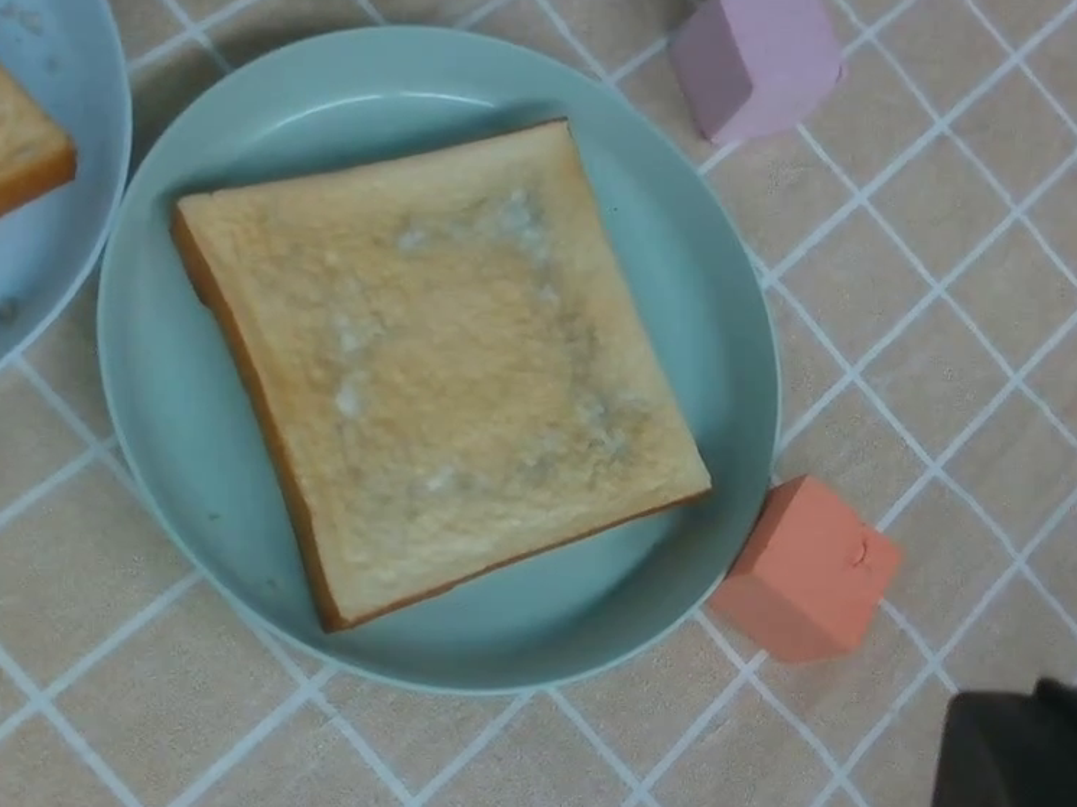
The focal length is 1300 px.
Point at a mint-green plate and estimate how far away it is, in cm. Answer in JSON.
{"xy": [376, 93], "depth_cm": 37.1}
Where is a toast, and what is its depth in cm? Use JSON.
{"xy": [407, 280], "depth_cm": 34.3}
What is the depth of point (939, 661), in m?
0.388
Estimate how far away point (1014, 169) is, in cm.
45.1
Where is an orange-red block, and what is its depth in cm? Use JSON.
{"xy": [799, 595], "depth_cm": 34.0}
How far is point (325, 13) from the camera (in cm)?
38.1
